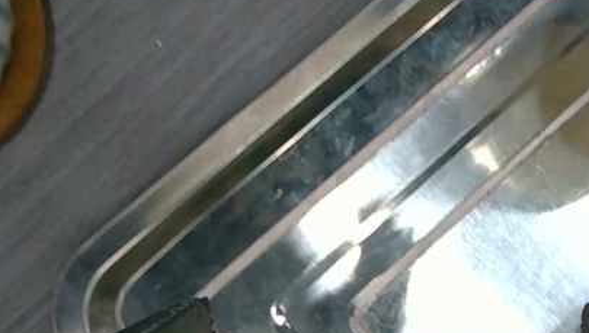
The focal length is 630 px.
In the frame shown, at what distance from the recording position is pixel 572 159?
0.848ft

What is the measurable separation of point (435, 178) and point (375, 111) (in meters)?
0.04

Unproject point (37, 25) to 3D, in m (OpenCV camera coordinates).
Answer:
(-0.088, -0.048, 0.246)

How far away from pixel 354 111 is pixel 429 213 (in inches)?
2.04

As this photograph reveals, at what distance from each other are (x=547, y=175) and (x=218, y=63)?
5.61 inches

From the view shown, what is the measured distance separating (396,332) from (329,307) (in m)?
0.03

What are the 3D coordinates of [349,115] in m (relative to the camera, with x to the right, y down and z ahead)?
(0.023, -0.020, 0.257)

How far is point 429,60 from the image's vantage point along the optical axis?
0.26m

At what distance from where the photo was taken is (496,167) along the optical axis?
0.845 feet

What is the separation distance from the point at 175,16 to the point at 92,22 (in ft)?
0.10

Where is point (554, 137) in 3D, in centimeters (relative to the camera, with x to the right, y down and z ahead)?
(11.1, -1.3, 25.9)

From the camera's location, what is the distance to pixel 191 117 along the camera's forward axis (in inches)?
10.12

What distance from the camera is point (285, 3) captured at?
0.852 ft

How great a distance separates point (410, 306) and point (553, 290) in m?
0.06

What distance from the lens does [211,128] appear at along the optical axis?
0.844 ft

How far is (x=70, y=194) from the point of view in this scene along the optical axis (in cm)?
25.5

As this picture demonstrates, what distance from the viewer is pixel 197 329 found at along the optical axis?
0.467 ft

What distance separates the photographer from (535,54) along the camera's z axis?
0.26 metres
